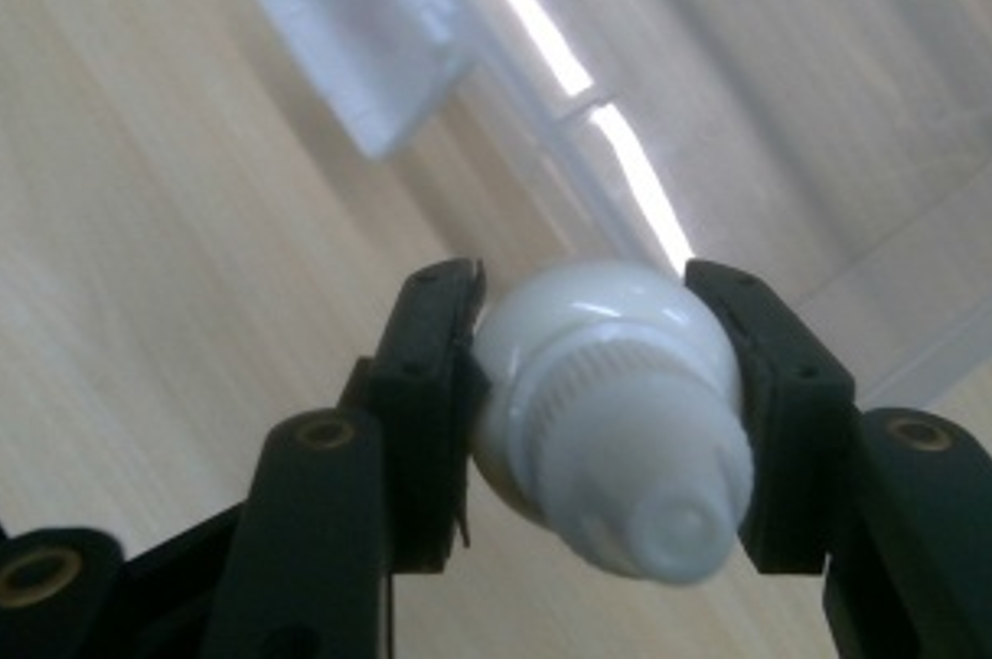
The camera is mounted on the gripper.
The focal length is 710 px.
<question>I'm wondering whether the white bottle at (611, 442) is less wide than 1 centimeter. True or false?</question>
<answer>false</answer>
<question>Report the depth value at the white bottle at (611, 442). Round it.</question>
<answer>7 centimeters</answer>
